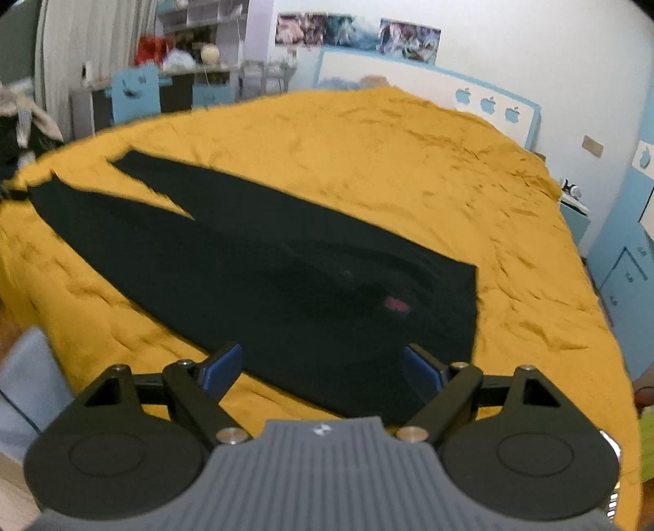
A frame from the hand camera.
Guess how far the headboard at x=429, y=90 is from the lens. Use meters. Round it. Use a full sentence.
Looking through the camera, the headboard at x=429, y=90 is about 1.62 m away.
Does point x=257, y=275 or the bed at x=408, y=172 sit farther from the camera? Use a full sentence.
For point x=257, y=275 versus the bed at x=408, y=172, the deeper object is the bed at x=408, y=172.
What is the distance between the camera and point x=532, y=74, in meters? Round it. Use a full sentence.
Looking through the camera, point x=532, y=74 is about 1.27 m away.
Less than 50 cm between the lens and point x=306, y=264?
yes
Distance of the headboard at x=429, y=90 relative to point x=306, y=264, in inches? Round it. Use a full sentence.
As the crow flies, point x=306, y=264 to the headboard at x=429, y=90 is 73 in.
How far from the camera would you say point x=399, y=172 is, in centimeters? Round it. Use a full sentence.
Measured from the camera, point x=399, y=172 is 84 cm away.
